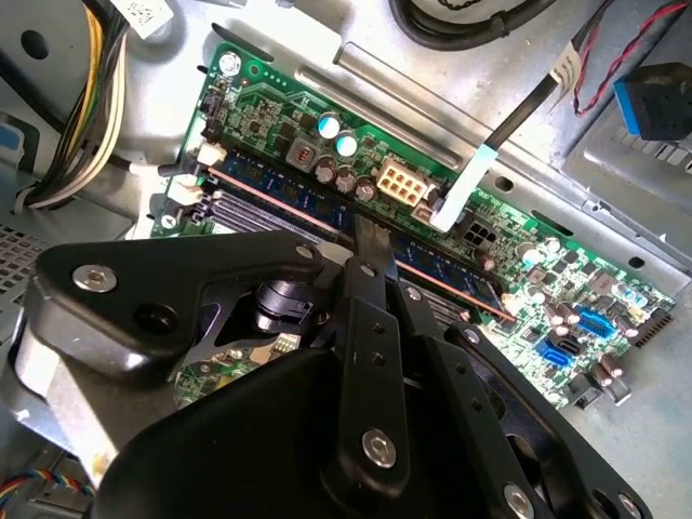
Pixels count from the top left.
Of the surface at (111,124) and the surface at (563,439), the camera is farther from the surface at (111,124).
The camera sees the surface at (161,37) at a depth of 16.5cm.
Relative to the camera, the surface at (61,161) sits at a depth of 16.9cm.
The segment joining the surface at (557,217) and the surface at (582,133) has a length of 3.9cm.
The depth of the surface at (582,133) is 18.7cm.
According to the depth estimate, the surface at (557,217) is 20.2cm from the camera.
